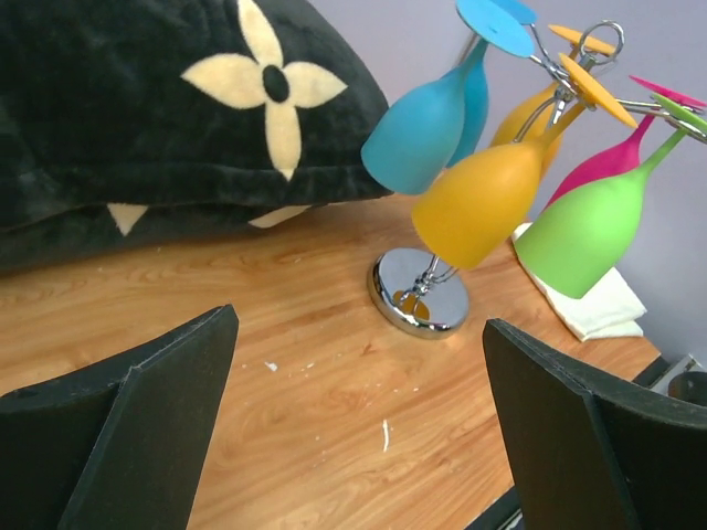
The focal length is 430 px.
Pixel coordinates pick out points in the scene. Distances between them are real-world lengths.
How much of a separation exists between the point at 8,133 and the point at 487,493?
526 mm

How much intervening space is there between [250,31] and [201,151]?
126mm

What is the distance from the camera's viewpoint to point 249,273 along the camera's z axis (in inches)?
20.45

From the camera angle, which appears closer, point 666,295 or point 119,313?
point 119,313

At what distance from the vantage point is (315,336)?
1.623 feet

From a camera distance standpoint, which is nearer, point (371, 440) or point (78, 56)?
point (78, 56)

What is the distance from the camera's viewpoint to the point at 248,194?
431 millimetres

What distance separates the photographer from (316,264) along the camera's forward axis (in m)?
0.570

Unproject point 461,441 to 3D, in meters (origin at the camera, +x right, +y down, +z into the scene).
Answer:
(0.111, 0.190, 0.473)

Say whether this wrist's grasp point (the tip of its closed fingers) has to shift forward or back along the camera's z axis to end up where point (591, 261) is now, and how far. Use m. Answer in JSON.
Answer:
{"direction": "forward", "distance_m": 0.218}

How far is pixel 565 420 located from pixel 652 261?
832 millimetres

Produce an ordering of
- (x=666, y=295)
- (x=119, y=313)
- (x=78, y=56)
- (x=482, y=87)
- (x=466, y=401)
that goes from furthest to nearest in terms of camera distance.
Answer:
(x=666, y=295) → (x=466, y=401) → (x=482, y=87) → (x=119, y=313) → (x=78, y=56)

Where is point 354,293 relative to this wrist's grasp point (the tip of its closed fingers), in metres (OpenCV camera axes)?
(-0.007, 0.013, 0.411)

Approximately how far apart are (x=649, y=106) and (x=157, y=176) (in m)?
0.415

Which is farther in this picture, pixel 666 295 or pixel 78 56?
pixel 666 295

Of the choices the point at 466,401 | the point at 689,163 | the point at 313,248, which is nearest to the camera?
the point at 466,401

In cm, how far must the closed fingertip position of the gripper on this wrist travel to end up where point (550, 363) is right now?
6.7

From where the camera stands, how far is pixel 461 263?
0.385 meters

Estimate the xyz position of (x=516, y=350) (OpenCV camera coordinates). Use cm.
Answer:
(4.2, 2.2, 11.7)

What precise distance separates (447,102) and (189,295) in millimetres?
332

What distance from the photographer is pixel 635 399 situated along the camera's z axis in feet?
0.261

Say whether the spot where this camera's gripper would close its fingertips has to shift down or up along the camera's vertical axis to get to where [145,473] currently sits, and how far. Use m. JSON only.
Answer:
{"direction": "down", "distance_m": 0.024}

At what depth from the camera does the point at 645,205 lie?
2.484ft

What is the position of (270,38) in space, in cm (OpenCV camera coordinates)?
(-8.9, -22.7, 42.1)

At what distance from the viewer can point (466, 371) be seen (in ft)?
1.778

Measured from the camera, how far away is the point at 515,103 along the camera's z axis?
0.914 meters

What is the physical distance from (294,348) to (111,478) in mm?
402
